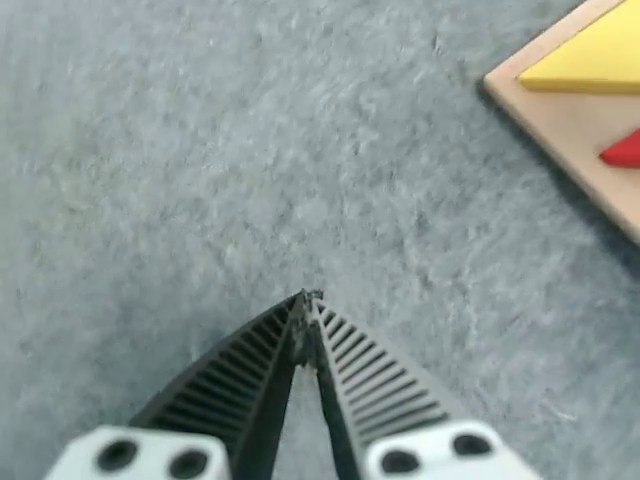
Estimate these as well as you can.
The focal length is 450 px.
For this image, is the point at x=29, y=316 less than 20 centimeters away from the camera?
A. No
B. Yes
A
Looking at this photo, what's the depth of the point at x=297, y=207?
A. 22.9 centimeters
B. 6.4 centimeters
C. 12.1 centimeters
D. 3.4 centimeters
A
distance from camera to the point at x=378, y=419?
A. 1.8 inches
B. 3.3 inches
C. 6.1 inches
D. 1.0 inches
B
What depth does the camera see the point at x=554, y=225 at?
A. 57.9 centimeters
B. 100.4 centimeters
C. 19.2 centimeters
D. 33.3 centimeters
C
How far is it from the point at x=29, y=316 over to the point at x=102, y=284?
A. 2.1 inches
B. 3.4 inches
A
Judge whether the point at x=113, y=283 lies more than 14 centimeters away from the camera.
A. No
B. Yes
B
